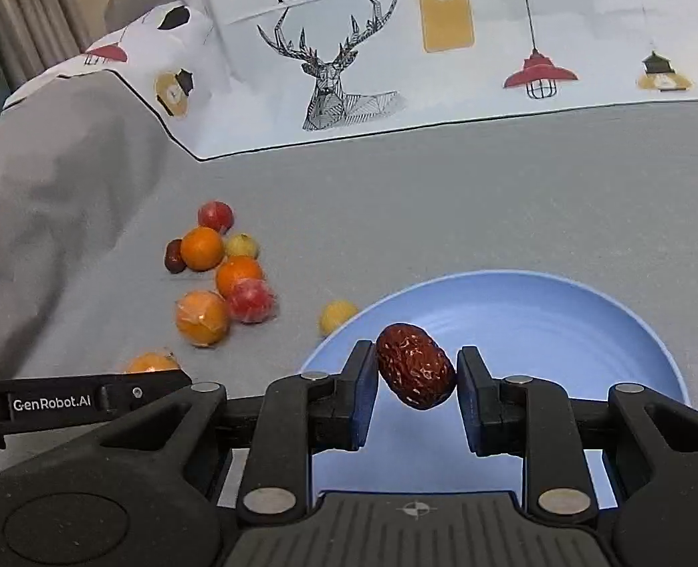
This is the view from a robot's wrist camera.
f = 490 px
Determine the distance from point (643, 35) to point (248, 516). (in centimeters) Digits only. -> 59
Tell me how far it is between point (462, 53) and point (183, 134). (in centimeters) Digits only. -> 35
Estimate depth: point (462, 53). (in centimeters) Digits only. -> 52
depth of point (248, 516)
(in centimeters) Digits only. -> 6
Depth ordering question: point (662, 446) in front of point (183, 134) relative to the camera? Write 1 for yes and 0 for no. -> 1
